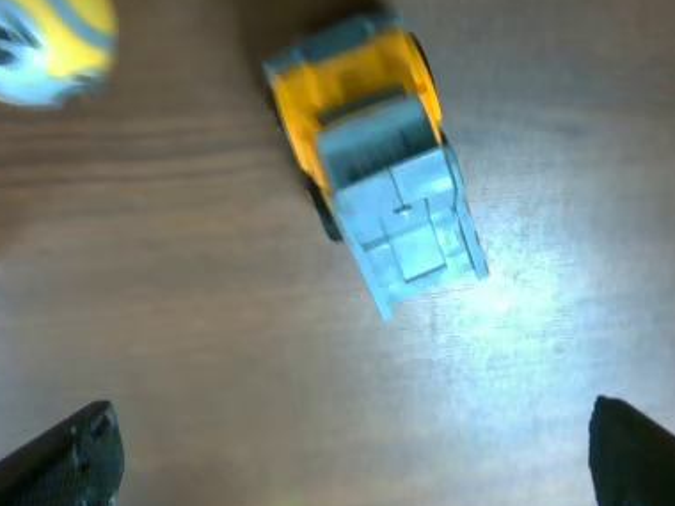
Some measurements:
In the left-right direction, how far is the yellow ball from the fingers, in centimetres?
=> It's 9.8 centimeters to the left.
State the up/down offset of the yellow ball from the gripper's pointing line in the gripper frame. Report lengths in centimetres.
=> The yellow ball is 5.8 centimeters up.
